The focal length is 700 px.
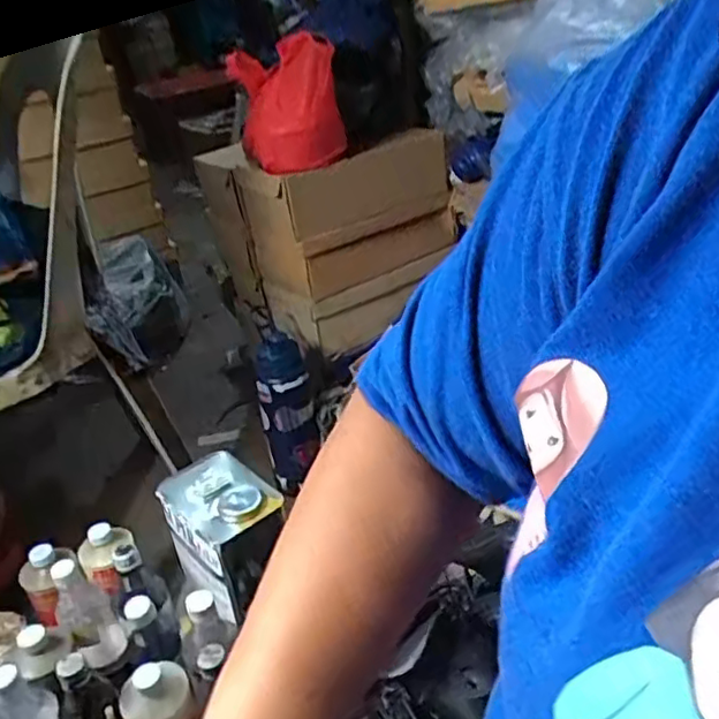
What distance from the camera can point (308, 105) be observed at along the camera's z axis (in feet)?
3.354

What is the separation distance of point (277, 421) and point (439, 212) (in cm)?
46.8

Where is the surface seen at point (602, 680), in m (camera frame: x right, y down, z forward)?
(0.061, 0.080, 0.174)

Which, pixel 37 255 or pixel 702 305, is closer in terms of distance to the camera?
pixel 702 305

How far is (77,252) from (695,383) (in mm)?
774

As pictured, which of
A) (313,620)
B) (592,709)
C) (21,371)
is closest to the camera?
(592,709)

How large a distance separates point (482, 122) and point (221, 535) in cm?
82.1

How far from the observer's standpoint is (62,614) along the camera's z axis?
89.0cm

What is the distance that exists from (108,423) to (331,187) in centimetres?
75.1

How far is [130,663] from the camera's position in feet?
3.046

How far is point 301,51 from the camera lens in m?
1.028

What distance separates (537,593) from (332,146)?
945mm

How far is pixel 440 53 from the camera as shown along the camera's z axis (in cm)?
117.5

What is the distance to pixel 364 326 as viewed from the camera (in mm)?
1202

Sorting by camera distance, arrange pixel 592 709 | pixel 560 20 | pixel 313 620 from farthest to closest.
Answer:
1. pixel 560 20
2. pixel 313 620
3. pixel 592 709

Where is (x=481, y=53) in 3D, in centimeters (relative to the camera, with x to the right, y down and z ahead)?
(17.8, -44.8, 101.8)

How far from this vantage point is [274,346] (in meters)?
1.087

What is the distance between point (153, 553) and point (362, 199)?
741 millimetres

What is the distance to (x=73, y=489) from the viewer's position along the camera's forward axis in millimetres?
1454

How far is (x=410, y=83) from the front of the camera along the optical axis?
118.1 centimetres

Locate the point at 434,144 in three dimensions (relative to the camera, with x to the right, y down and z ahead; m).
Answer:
(0.131, -0.373, 1.208)

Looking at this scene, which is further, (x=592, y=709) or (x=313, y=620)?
(x=313, y=620)

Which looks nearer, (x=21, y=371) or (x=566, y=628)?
(x=566, y=628)
